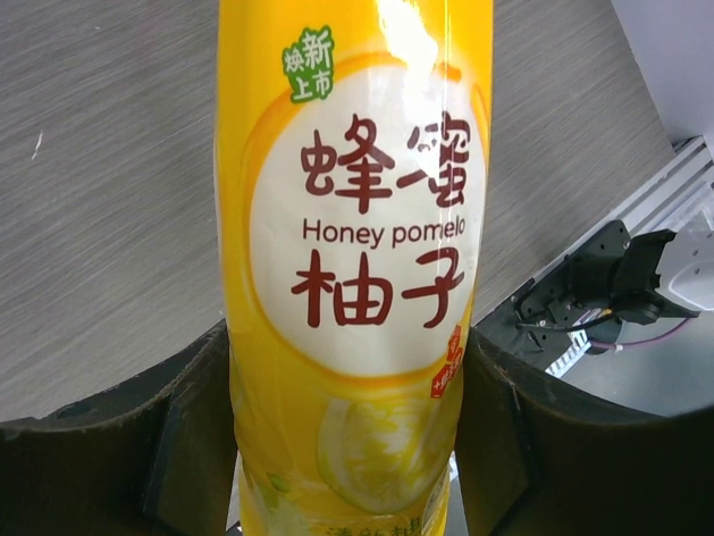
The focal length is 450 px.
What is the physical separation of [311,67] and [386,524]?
0.096 meters

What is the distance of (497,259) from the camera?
52.1 centimetres

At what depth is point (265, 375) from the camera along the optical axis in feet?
0.296

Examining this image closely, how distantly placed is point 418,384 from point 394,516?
0.110ft

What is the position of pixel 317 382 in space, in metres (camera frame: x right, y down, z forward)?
(-0.008, 0.022, 0.088)

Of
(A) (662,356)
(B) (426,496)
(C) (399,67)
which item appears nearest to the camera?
(C) (399,67)

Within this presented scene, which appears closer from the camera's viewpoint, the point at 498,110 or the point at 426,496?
the point at 426,496

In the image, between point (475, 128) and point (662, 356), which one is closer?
point (475, 128)

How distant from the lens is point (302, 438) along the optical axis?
9.3 centimetres

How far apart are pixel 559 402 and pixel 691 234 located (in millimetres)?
422

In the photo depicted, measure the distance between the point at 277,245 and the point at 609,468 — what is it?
60 millimetres

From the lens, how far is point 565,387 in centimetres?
8.8

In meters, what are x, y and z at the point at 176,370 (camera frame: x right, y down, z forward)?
(-0.039, 0.022, 0.095)

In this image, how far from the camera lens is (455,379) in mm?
101

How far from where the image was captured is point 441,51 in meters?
0.077

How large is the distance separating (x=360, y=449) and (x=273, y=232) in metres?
0.048

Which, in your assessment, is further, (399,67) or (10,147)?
(10,147)

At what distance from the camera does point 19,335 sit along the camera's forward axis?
0.358 metres

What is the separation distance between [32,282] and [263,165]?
1.242 ft

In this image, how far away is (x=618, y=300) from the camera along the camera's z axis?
460 millimetres

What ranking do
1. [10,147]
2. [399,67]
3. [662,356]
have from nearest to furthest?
[399,67] < [10,147] < [662,356]

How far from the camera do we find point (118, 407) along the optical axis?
7.5 centimetres

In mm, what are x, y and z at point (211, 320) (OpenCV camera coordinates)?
(-134, 49, 410)
